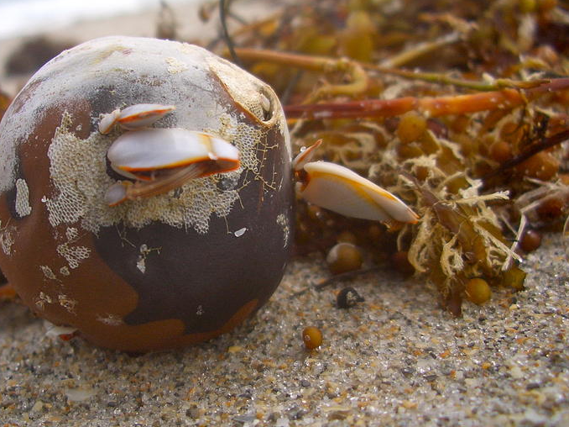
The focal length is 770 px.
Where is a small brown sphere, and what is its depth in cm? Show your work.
Position in the image: (148, 233)
Opposite edges: (34, 76), (248, 313)
Apparent span = √((248 − 34)² + (313 − 76)²) = 319 px
Actual span ≈ 4.8 cm
Depth = focal length × actual span / apparent span = 770 × 4.8 / 319 = 11.6 cm
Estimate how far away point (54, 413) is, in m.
0.12
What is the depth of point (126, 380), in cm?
12.9
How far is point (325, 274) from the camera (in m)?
0.15
